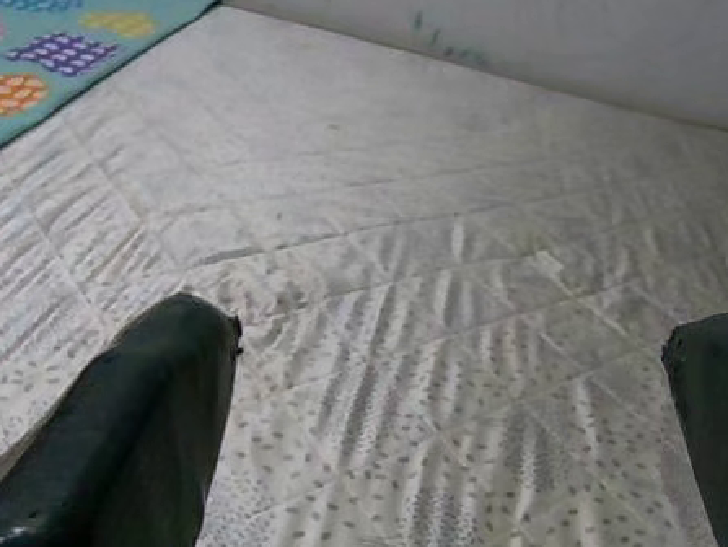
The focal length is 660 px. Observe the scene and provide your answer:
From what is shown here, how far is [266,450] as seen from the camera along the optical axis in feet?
1.620

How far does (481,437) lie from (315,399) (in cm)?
14.0

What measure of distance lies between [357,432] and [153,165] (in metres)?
0.443

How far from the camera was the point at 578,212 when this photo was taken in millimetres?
886

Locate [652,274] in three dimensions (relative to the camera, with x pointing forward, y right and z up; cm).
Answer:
(79.3, 35.2, -0.1)

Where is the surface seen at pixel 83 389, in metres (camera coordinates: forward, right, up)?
(0.070, -0.029, -0.012)

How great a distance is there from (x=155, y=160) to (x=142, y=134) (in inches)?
2.63

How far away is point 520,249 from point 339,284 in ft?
0.791

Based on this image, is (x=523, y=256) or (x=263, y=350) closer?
(x=263, y=350)

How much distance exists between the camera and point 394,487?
48.6 centimetres

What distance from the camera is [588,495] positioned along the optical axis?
0.508 metres

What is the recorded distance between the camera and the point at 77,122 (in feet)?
2.778

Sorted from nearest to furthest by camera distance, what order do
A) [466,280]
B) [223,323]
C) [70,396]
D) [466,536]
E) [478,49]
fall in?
[70,396] < [223,323] < [466,536] < [466,280] < [478,49]

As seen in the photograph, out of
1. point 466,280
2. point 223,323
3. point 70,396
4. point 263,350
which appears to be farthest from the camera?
point 466,280

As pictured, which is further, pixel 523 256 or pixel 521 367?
pixel 523 256

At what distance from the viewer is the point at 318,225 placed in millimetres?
752

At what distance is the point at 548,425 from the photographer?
0.561 metres

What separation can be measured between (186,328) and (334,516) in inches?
16.02

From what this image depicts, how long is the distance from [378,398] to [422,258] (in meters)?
0.224

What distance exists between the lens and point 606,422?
57.7 centimetres

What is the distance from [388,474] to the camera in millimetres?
493

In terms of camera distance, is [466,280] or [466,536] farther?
[466,280]

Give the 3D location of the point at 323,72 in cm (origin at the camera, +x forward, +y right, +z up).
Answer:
(112.6, -6.7, 33.3)
